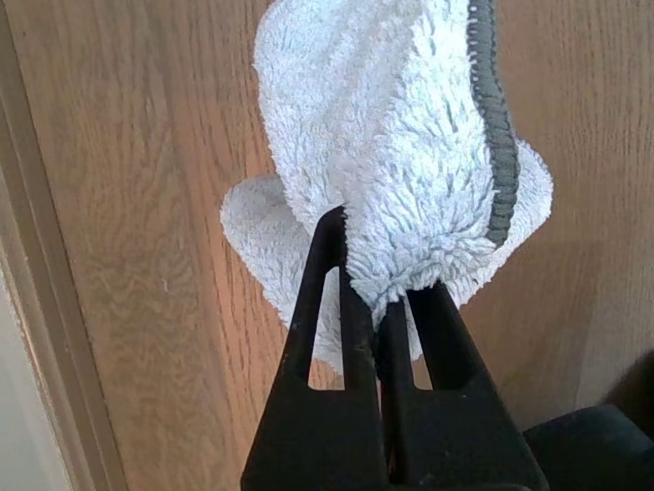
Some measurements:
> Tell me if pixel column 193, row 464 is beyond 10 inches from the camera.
yes
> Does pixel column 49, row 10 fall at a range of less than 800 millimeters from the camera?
yes
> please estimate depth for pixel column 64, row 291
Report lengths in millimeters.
499 millimeters, roughly.
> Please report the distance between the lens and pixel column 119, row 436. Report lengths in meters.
Its depth is about 0.584 meters.
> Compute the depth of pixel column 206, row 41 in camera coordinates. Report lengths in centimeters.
42.4 centimeters, roughly.
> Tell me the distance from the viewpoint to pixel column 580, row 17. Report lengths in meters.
Estimated at 0.421 meters.
